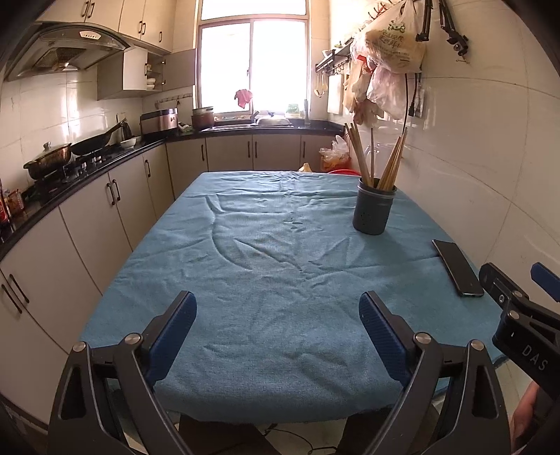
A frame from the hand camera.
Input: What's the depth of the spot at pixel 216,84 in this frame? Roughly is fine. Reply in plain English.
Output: Seen from the camera, the spot at pixel 216,84 lies at a depth of 1.77 m.
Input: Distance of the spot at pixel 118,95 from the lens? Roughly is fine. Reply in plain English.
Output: The range from the camera to the spot at pixel 118,95 is 1.13 m.
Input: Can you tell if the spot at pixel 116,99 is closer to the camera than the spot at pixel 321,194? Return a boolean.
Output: false
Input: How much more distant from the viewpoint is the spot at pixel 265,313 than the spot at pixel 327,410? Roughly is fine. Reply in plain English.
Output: The spot at pixel 265,313 is farther from the camera than the spot at pixel 327,410 by 0.11 m.
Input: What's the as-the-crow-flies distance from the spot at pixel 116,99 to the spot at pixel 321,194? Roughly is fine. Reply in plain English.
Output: A string stretched from the spot at pixel 116,99 to the spot at pixel 321,194 would measure 2.05 m.
